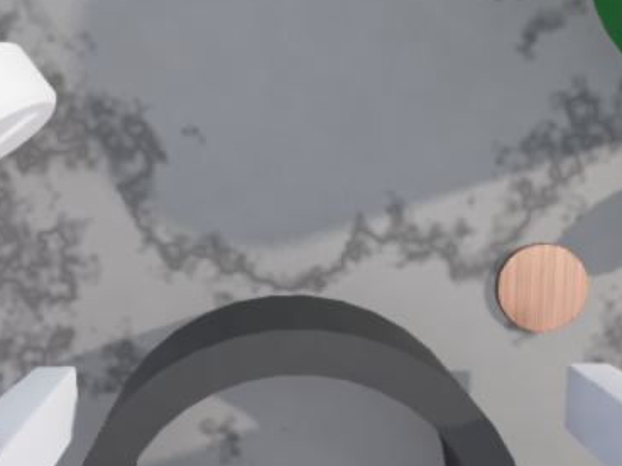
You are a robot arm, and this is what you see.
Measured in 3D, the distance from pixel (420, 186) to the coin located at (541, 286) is 3.6 cm.
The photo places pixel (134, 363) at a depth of 13.3 cm.
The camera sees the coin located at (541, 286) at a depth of 13.7 cm.
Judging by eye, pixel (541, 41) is 13.0 cm from the camera.
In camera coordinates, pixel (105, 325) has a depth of 13.0 cm.
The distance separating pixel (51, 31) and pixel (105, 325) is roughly 6.9 cm.
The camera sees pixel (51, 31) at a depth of 11.8 cm.
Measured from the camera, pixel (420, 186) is 13.2 cm away.
